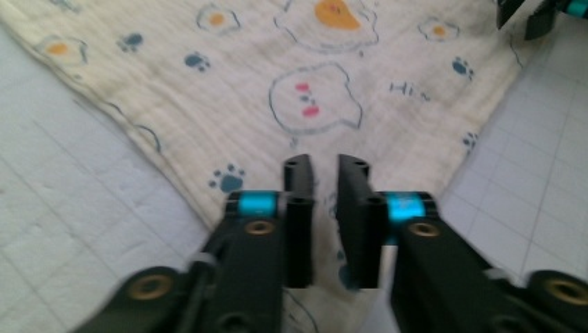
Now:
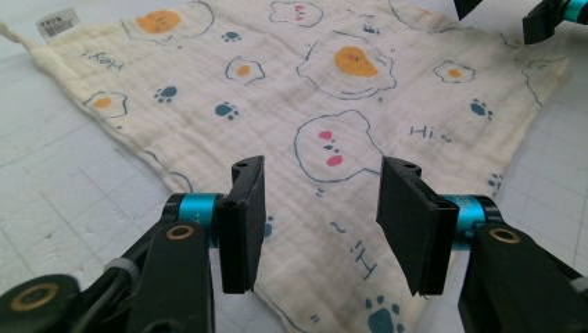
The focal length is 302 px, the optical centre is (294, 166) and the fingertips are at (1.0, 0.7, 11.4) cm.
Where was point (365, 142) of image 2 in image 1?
[343, 95]
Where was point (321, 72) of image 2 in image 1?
[300, 24]
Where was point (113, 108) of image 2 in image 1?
[69, 56]
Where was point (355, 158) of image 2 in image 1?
[333, 110]
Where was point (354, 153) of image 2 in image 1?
[331, 105]
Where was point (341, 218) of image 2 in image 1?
[316, 169]
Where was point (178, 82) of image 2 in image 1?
[144, 29]
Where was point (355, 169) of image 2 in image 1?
[332, 121]
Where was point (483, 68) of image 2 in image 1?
[468, 27]
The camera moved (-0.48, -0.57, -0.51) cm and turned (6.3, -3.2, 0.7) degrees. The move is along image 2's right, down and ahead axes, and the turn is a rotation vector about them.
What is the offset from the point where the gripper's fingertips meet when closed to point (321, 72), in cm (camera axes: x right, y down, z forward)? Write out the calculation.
Same point in image 1: (300, 24)
Lens distortion: small
With the camera's turn undone = (300, 24) rotated by (-6.3, 3.2, -0.7) degrees = (315, 62)
Disparity in y = 62 - 72 = -10 px
Pixels from centre = 62 - 166 = -104 px
Depth = (focal length * move down - pixels from centre * move ahead) / disparity = (302 * (-0.57) - (-104) * (-0.51)) / (-10) = (-172.14 - 53.04) / (-10) = -225.18 / (-10) = 22.5 cm
Right of the camera = (x - centre x) * depth / focal length = (321 - 294) * 22.5 / 302 = 2.0 cm
Down from the camera = (y - centre y) * depth / focal length = (72 - 166) * 22.5 / 302 = -7.0 cm
From the fingertips = (right, down, depth) - fingertips = (2.0, -7.0, 22.5) - (1.0, 0.7, 11.4) = (1.0, -7.7, 11.1) cm
Would the fingertips close on that exact spot? no
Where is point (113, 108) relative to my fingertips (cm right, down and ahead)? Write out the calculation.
Same point in image 1: (69, 56)
Lens distortion: small
With the camera's turn undone = (69, 56) rotated by (-6.3, 3.2, -0.7) degrees = (100, 98)
Disparity in x = 100 - 113 = -13 px
Pixels from centre = 100 - 294 = -194 px
Depth = (focal length * move right - pixels from centre * move ahead) / disparity = (302 * (-0.48) - (-194) * (-0.51)) / (-13) = (-144.96 - 98.94) / (-13) = -243.9 / (-13) = 18.8 cm
Right of the camera = (x - centre x) * depth / focal length = (113 - 294) * 18.8 / 302 = -11.3 cm
Down from the camera = (y - centre y) * depth / focal length = (108 - 166) * 18.8 / 302 = -3.6 cm
From the fingertips = (right, down, depth) - fingertips = (-11.3, -3.6, 18.8) - (1.0, 0.7, 11.4) = (-12.3, -4.3, 7.4) cm
Would the fingertips close on that exact spot? no
